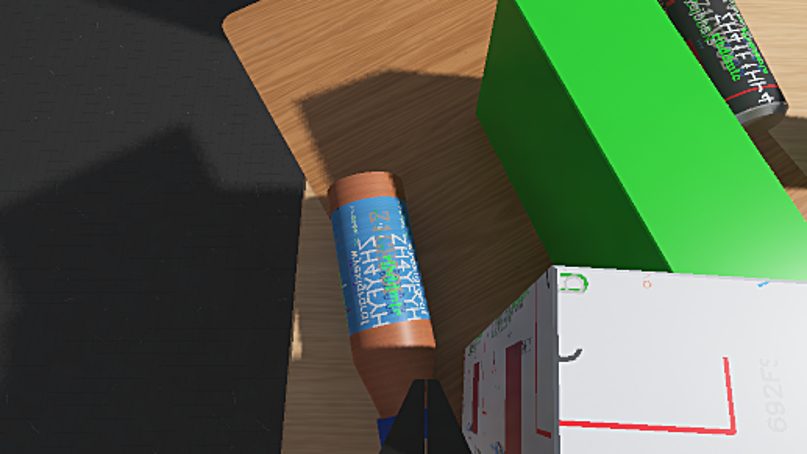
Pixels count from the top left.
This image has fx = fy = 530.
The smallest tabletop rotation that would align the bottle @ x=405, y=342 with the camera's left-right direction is 79°.
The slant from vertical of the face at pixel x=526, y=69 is 0°.
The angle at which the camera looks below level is 73°.
